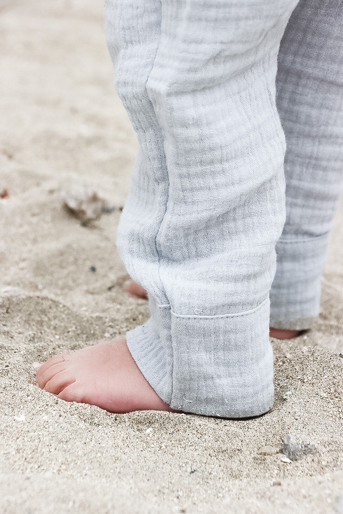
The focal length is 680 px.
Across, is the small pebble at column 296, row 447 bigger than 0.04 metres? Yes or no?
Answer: no
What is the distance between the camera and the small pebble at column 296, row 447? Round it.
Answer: 36 centimetres
